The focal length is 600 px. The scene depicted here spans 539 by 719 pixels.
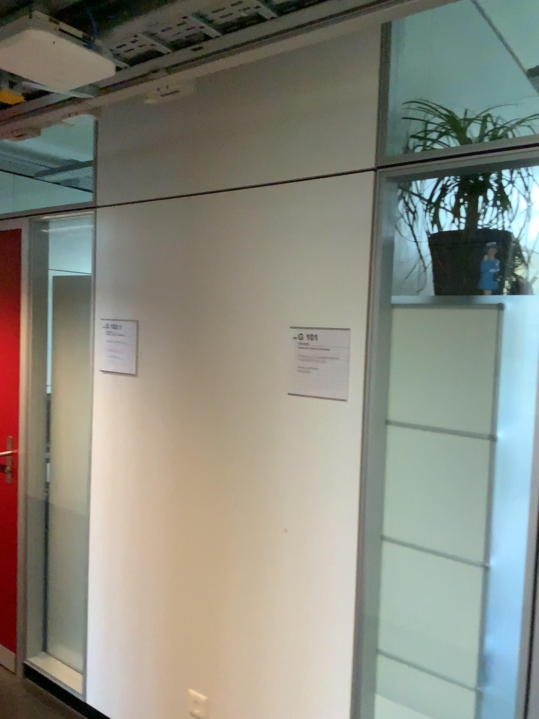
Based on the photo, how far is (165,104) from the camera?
6.99 feet

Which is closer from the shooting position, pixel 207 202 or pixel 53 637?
pixel 207 202

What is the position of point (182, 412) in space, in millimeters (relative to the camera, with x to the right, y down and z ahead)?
(-309, 220, 2146)

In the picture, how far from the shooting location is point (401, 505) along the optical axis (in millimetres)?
1771

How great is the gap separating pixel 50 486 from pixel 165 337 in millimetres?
1113

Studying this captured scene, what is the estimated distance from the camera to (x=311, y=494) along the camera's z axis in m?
1.82

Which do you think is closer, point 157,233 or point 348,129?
point 348,129

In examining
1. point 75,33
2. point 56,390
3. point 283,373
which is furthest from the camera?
point 56,390

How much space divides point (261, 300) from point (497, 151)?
0.80 metres

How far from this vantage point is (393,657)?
5.88 feet

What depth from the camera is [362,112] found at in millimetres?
1692

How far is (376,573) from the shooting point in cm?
181

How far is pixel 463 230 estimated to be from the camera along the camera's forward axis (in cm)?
183

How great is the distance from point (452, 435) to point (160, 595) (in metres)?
1.27

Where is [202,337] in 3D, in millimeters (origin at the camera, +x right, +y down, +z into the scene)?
(-231, -51, 2080)

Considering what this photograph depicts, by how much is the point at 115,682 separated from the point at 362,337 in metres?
1.77

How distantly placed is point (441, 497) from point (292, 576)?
54 cm

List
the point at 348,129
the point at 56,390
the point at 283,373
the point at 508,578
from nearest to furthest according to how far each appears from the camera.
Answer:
1. the point at 508,578
2. the point at 348,129
3. the point at 283,373
4. the point at 56,390

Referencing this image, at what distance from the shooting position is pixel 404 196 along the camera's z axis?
1928mm

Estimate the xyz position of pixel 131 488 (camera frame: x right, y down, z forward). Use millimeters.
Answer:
(-531, 533, 2318)

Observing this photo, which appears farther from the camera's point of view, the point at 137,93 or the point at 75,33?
the point at 137,93

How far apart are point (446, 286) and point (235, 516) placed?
1.01m

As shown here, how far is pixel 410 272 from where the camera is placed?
1.93 meters
